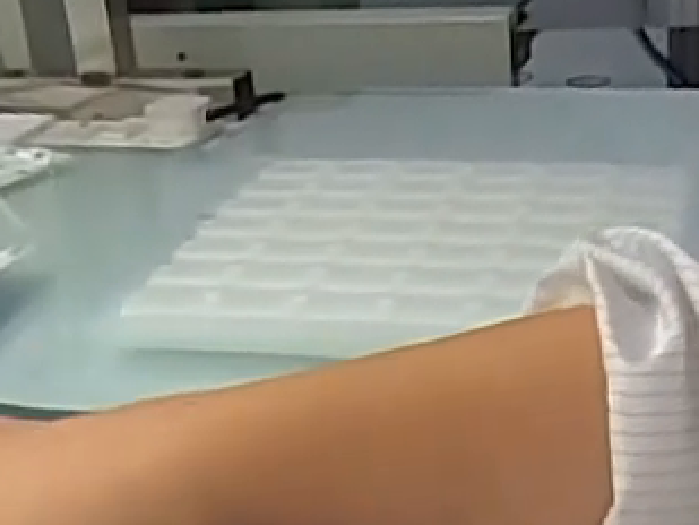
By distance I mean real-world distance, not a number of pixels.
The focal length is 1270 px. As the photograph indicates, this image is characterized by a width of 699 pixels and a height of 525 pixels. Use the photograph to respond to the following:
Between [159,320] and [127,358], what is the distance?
0.024 m

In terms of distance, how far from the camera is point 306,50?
1204mm

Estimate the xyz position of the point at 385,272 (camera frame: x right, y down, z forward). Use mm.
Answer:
(18, 5, 621)

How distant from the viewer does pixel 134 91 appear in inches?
43.64

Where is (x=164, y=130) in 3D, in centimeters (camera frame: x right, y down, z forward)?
(-14.5, -10.4, 100.1)

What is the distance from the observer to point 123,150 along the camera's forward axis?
38.05 inches

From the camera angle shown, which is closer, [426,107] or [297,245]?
[297,245]

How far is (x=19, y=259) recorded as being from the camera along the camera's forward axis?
0.740 metres

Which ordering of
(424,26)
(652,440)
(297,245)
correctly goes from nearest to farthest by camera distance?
(652,440) < (297,245) < (424,26)

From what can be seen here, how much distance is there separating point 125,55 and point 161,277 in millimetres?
766

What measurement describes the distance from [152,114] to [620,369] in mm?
741

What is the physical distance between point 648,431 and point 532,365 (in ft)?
0.144

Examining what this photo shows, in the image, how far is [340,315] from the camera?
584 mm

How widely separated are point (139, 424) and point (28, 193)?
24.38 inches

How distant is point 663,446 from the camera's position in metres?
0.341

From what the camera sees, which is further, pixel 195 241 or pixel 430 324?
pixel 195 241

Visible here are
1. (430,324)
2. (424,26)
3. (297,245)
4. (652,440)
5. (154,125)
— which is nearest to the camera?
(652,440)

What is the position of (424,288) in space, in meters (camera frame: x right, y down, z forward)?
(0.036, 0.012, 0.601)

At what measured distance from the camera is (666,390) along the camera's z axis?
0.341 m

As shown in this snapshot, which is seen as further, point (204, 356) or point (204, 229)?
point (204, 229)

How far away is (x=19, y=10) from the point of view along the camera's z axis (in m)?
1.235

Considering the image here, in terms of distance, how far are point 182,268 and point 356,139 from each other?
0.399 meters

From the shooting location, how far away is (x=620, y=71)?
188.8 centimetres
